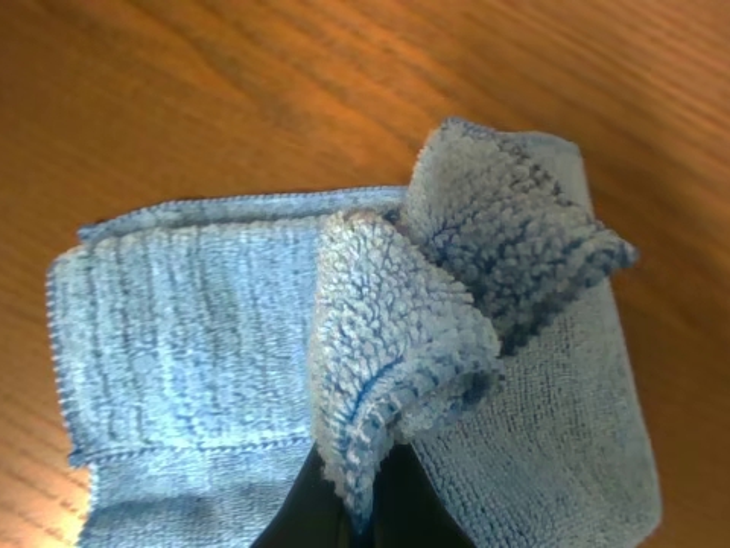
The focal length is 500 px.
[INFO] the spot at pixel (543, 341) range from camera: 173mm
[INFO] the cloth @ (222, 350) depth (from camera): 156mm
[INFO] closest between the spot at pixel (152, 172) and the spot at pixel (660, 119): The spot at pixel (152, 172)
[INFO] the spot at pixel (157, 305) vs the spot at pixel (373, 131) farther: The spot at pixel (373, 131)
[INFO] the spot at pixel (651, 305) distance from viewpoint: 185mm
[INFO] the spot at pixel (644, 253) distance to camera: 188mm
